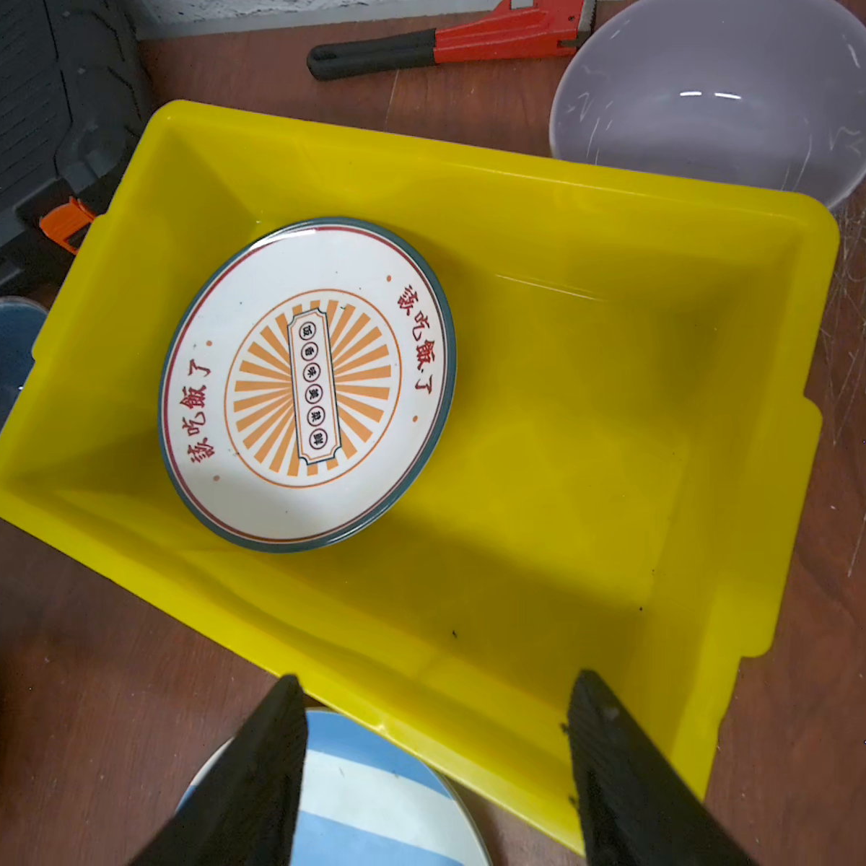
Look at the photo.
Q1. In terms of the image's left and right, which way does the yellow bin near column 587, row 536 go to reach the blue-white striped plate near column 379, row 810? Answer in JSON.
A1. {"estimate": "left"}

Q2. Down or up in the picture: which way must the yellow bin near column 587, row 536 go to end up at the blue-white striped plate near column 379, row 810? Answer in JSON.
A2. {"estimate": "down"}

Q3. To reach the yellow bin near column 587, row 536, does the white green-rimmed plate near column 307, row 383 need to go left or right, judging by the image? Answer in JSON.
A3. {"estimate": "right"}

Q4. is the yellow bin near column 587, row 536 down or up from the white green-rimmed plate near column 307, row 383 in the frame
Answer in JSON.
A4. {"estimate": "down"}

